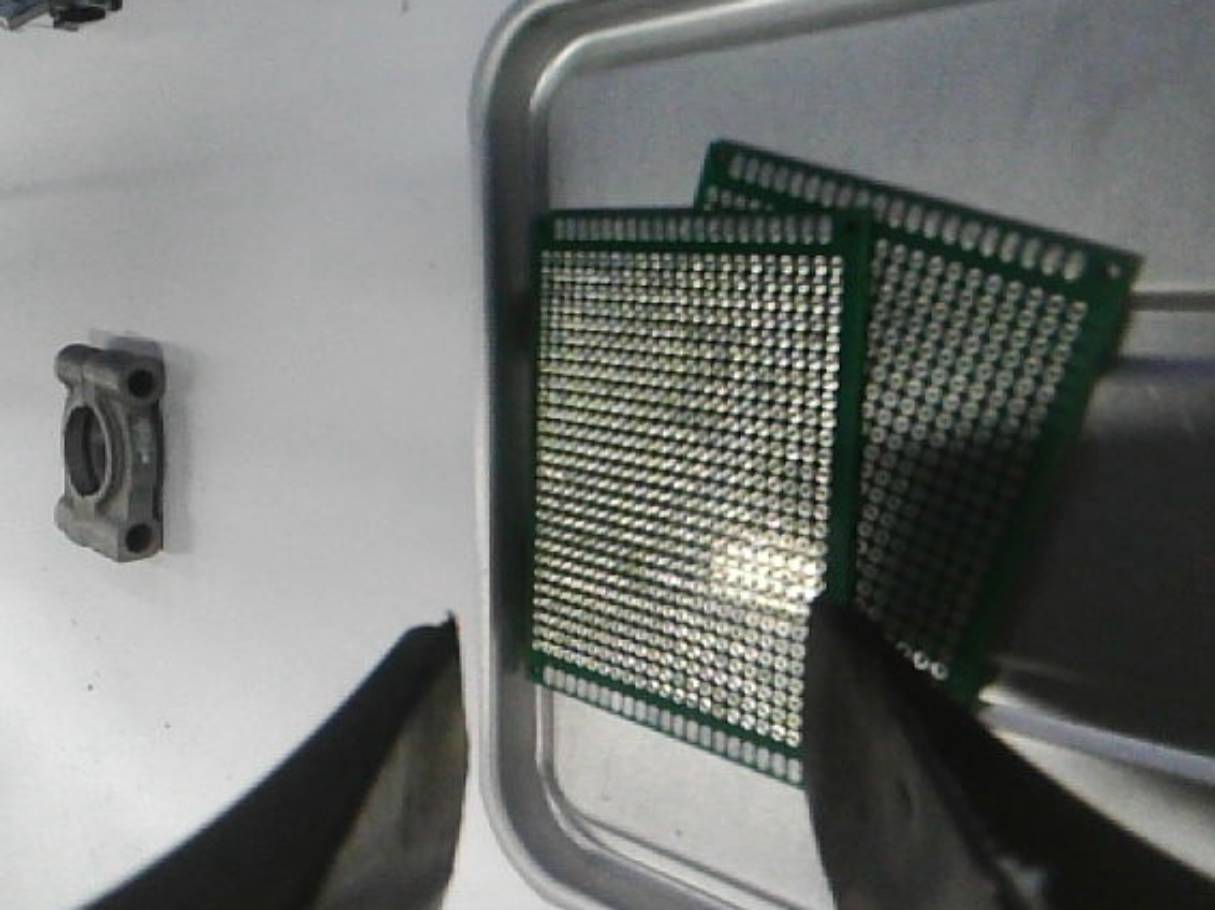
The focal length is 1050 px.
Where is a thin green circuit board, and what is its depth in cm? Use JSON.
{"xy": [700, 338], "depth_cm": 15.6}
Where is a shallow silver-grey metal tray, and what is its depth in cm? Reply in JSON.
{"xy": [1093, 80], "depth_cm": 12.0}
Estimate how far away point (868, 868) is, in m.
0.093
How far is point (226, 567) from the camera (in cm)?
25.9
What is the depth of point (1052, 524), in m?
0.126
